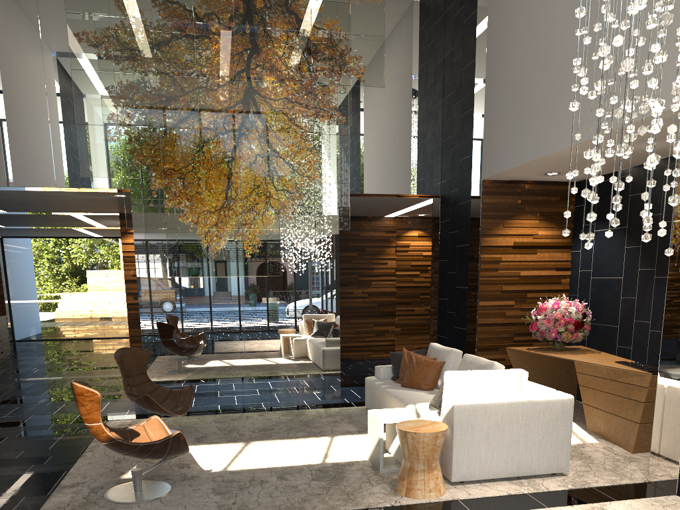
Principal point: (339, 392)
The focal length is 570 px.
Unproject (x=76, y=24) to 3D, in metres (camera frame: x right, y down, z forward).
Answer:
(-2.89, -4.03, 6.28)

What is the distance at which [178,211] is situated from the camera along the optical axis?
685 centimetres

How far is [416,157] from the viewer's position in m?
8.23

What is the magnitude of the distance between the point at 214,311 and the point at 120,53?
126 inches

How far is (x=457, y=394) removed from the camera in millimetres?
4614

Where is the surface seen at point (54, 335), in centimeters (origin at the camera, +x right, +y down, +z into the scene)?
(-803, -162, 1612)

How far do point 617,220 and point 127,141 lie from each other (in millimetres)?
5997

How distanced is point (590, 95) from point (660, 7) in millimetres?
461

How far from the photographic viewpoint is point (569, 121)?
5.31 m

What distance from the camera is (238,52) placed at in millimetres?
6662

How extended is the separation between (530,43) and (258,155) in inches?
126

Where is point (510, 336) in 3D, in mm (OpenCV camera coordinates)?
(2257, -742, 7557)

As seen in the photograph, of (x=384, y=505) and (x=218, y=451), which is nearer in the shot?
(x=384, y=505)

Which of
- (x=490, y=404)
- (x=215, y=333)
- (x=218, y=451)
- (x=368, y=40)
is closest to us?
(x=490, y=404)

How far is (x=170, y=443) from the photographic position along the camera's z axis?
419 centimetres

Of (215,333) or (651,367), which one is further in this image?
(215,333)

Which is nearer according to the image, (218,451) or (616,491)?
(616,491)

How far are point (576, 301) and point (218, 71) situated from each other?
5225 mm

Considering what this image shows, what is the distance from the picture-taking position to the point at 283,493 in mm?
4380

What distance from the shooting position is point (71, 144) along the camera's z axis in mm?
7295

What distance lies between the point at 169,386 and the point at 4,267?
1046cm

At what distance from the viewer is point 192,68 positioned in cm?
660

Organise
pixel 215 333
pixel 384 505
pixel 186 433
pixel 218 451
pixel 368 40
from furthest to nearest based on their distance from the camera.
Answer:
pixel 215 333, pixel 368 40, pixel 186 433, pixel 218 451, pixel 384 505
